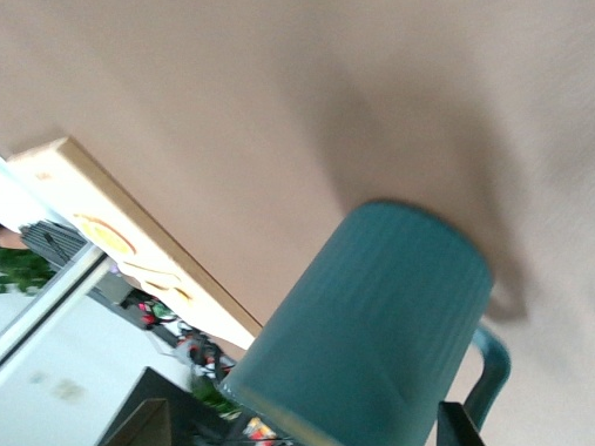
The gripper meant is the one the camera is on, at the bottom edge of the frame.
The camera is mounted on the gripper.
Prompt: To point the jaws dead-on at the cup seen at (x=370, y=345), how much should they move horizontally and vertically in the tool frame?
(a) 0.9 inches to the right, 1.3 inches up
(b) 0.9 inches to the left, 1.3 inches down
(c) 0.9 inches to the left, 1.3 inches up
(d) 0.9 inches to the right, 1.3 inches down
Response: (a) 0.9 inches to the right, 1.3 inches up

